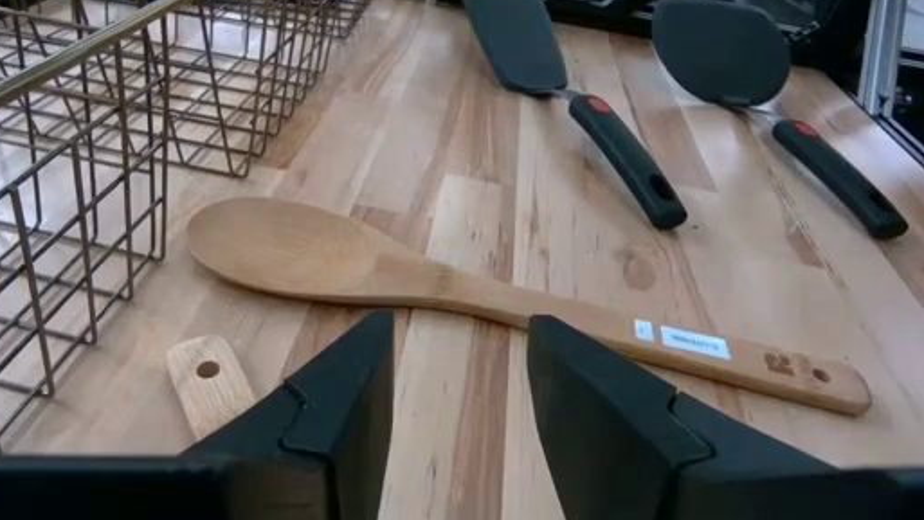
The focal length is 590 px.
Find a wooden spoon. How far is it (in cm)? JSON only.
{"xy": [285, 249], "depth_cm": 28.6}
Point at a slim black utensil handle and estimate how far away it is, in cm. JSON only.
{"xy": [642, 173], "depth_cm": 35.7}
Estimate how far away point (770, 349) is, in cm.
27.0
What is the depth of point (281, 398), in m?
0.07
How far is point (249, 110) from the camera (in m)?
0.39
